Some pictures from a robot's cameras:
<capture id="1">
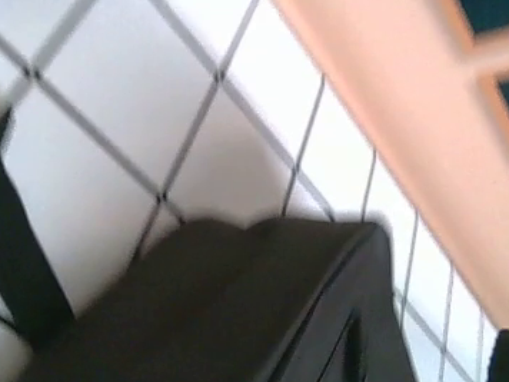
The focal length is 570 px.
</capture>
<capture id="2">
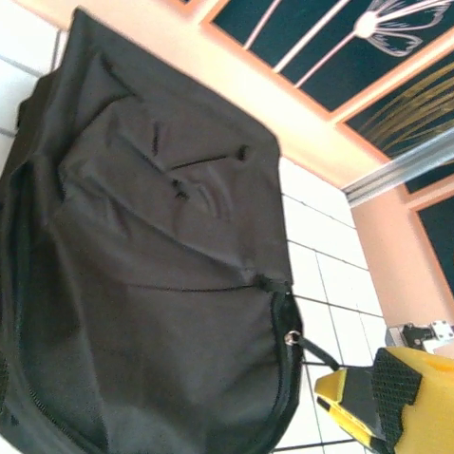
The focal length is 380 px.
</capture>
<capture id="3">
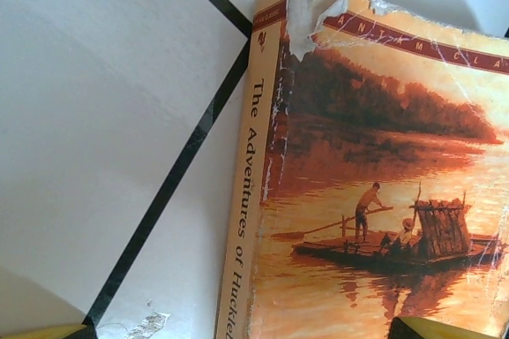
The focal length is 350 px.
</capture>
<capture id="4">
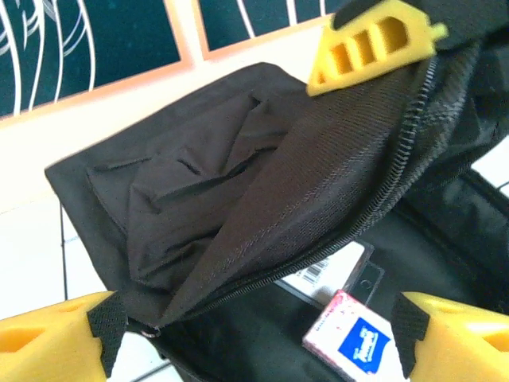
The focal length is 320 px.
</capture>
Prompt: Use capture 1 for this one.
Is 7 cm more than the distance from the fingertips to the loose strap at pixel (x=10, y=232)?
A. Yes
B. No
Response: B

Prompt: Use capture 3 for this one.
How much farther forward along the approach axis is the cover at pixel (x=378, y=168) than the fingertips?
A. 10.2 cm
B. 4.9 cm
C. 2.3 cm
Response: C

